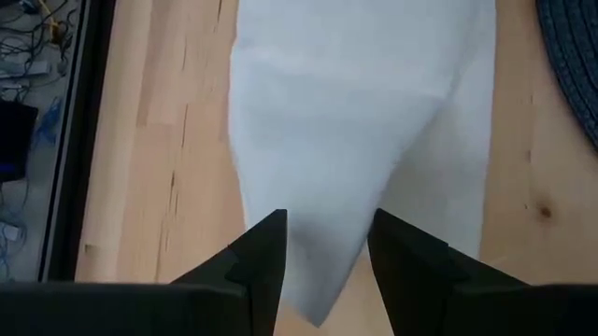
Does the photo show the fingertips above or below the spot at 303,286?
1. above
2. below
1
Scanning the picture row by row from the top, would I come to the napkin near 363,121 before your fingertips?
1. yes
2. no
1
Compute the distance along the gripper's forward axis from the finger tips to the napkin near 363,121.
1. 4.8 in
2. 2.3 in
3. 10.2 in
2
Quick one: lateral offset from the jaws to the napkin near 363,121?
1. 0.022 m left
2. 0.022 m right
2
